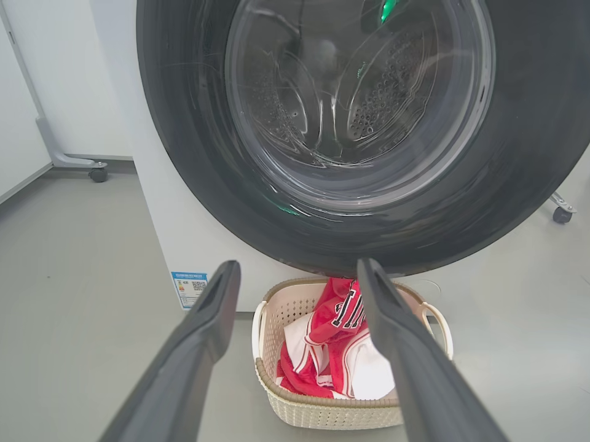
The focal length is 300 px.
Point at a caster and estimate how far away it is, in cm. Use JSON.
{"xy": [99, 175], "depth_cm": 107.5}
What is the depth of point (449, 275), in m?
0.547
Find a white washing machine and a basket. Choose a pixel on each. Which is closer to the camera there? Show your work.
White washing machine: at (290, 167), depth ≈ 46.3 cm
Basket: at (306, 412), depth ≈ 36.5 cm
Depths: 36.5 < 46.3
Answer: basket
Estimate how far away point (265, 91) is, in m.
0.411
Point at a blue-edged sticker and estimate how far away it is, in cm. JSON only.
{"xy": [188, 281], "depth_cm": 57.0}
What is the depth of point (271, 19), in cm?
35.3
